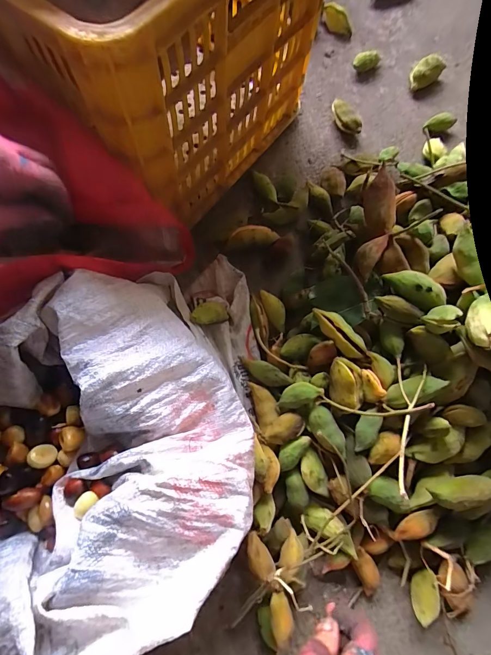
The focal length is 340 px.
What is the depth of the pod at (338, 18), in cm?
66.4
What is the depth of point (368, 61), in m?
0.641
